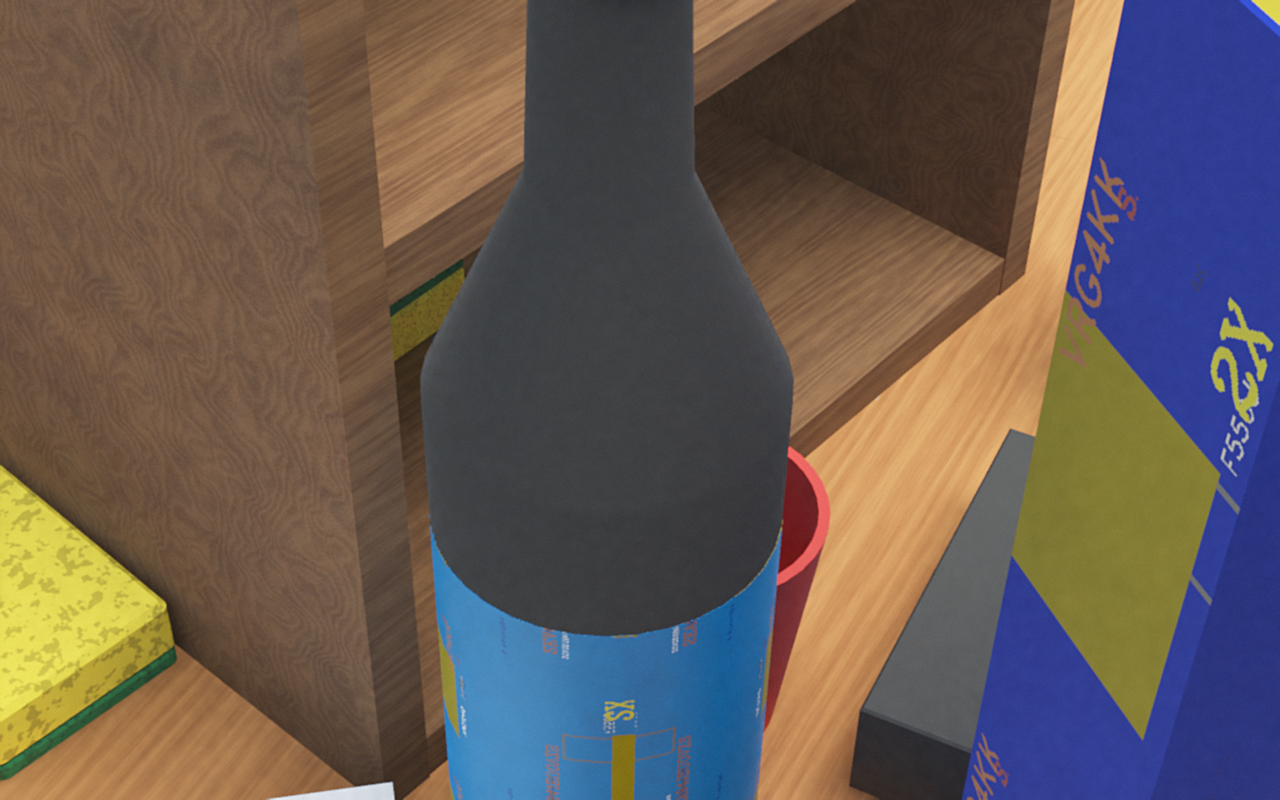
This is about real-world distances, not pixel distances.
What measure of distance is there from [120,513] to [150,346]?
0.287 feet

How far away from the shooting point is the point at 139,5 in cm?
43.0

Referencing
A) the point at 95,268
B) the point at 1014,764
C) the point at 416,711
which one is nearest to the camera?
the point at 1014,764

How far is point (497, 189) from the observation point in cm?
46.8

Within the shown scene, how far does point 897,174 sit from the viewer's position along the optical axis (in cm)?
73.5

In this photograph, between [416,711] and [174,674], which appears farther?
[174,674]

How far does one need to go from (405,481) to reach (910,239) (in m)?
0.209

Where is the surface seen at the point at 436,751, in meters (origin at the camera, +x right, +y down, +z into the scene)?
(-0.056, 0.097, 0.570)

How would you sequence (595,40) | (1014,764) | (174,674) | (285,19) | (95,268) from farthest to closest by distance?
(174,674), (95,268), (1014,764), (285,19), (595,40)

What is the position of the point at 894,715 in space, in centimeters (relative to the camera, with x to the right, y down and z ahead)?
(6.8, 8.4, 54.7)

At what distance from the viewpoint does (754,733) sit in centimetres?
47.1

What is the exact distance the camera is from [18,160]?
0.508m

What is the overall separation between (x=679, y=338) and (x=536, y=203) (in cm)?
3.7

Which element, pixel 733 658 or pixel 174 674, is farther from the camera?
pixel 174 674

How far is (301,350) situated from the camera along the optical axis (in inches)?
18.10

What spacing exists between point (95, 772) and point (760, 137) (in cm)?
34.6

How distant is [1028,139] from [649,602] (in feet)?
1.086

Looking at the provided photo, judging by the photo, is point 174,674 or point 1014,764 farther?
point 174,674

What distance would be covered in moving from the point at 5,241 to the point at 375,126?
122 mm

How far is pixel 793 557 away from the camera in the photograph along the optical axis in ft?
1.853

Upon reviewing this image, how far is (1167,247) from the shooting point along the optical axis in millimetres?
323

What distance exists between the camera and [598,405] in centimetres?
38.3

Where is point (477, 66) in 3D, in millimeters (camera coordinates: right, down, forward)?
(-40, -81, 499)
